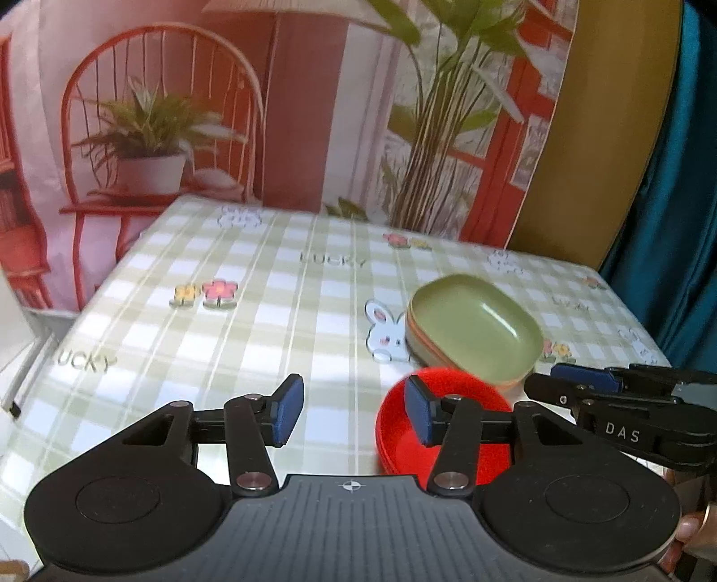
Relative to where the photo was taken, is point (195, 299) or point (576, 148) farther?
point (576, 148)

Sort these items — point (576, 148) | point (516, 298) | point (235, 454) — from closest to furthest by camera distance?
point (235, 454) → point (516, 298) → point (576, 148)

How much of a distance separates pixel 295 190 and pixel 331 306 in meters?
0.31

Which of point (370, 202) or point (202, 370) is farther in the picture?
point (370, 202)

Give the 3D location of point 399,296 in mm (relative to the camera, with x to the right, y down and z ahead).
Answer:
(61, -8, 432)

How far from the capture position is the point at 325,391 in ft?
0.99

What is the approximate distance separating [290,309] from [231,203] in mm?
311

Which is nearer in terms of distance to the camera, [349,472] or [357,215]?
[349,472]

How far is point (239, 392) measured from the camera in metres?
0.28

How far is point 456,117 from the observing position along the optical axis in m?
0.49

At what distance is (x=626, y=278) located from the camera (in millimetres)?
616

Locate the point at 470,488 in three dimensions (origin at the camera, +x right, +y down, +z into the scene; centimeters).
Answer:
(2.4, 3.7, 5.7)

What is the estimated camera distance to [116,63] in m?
0.34

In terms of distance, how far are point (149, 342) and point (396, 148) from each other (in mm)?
491

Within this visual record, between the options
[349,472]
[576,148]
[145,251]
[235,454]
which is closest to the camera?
[235,454]

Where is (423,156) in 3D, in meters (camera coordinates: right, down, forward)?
(0.127, -0.262, 0.553)

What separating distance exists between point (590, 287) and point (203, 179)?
0.82m

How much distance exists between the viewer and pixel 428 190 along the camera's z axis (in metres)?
0.60

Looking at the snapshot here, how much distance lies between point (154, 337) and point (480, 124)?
59.2 cm

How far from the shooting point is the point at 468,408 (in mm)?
93

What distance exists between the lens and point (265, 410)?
98 mm

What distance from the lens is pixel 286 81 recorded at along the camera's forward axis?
44.5 centimetres

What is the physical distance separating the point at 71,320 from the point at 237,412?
889mm
